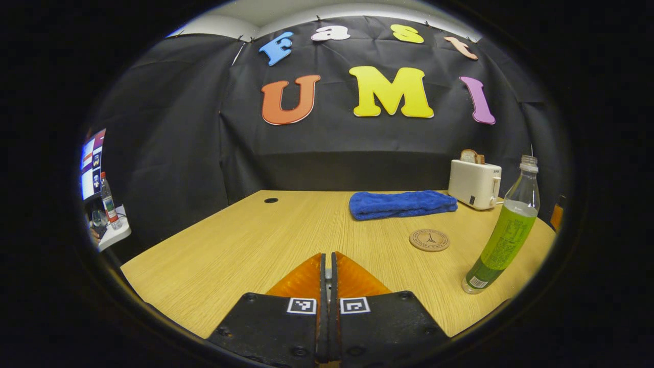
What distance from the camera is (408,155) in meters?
0.56

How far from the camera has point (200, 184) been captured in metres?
0.64

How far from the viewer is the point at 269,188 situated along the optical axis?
2.443ft

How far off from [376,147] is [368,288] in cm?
57.7

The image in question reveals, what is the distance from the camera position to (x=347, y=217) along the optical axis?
16.46 inches

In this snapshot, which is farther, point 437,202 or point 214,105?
point 214,105

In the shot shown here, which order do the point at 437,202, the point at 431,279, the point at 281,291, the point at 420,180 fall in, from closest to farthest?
the point at 281,291 → the point at 431,279 → the point at 437,202 → the point at 420,180

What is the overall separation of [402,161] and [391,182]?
10.6 centimetres

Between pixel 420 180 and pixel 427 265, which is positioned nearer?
pixel 427 265

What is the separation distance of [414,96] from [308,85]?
1.513 ft

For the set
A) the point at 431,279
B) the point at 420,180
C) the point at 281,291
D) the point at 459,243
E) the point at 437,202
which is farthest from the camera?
the point at 420,180

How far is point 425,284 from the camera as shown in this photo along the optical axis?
156 mm

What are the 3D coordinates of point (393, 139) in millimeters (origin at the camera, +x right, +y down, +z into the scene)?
(256, -208, 562)

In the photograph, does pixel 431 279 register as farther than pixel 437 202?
No

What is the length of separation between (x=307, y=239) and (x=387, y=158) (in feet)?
1.48

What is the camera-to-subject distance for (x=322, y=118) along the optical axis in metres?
0.61

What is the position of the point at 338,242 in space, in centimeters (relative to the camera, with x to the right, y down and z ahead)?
(2.3, 12.2, 30.6)

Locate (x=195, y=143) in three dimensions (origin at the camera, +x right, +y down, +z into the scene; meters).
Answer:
(-0.649, -0.250, 0.588)

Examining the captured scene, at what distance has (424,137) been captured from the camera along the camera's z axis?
1.730 ft

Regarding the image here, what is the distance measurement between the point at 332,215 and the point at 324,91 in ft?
1.89

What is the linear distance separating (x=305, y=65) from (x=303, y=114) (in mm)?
326

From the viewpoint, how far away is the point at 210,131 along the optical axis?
0.65 m

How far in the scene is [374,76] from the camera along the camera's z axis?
0.52 metres
